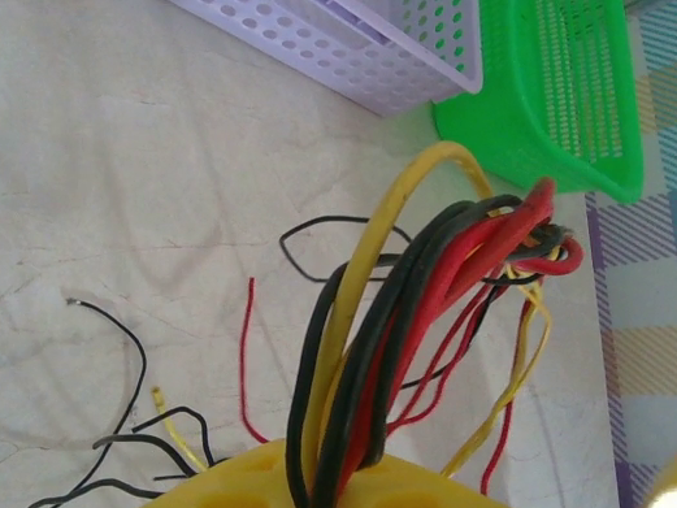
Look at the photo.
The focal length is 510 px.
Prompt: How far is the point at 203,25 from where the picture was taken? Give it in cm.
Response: About 31.2 centimeters.

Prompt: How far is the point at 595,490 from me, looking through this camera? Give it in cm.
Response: The depth is 56.1 centimeters.

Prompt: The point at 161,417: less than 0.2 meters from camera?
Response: No.

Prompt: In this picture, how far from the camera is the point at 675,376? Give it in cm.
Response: It's about 65.2 centimeters away.

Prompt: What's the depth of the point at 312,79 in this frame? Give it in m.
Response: The camera is 0.369 meters from the point at 312,79.

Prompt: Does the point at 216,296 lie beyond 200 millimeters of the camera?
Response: Yes.

